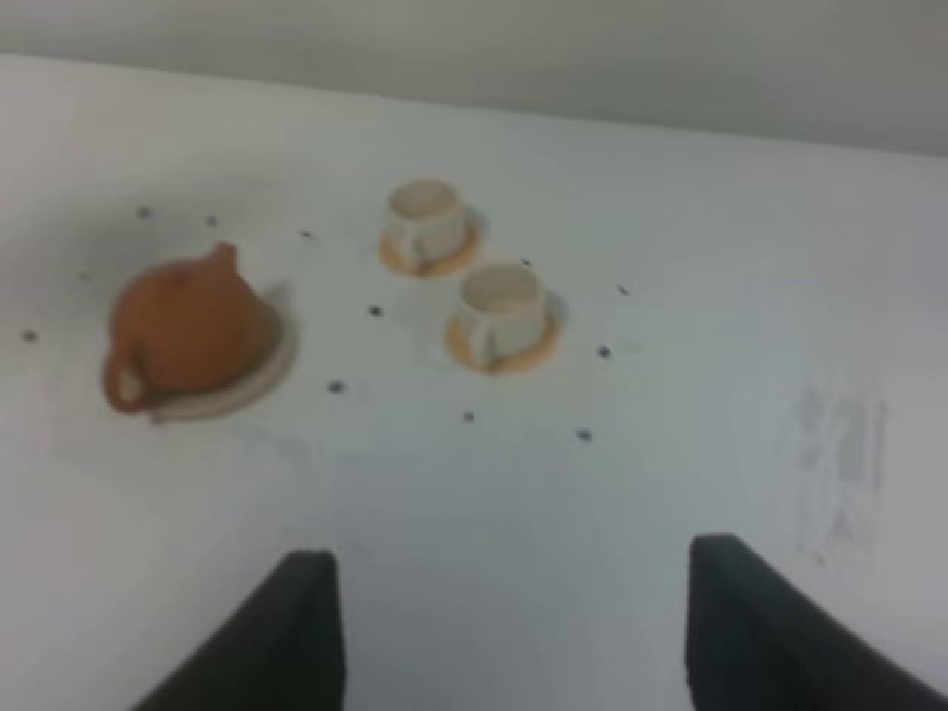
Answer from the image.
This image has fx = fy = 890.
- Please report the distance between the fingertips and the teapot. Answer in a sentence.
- From the fingertips, the distance to the teapot comes to 43.8 cm.
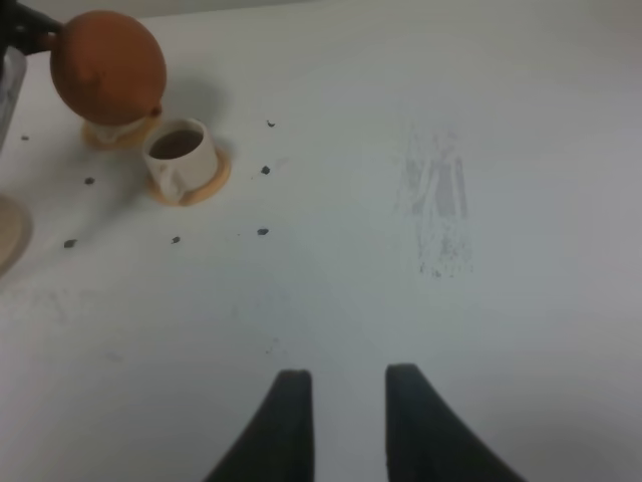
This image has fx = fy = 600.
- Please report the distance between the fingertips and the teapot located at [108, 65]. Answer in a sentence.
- From the fingertips, the distance to the teapot located at [108, 65] comes to 38.6 cm.
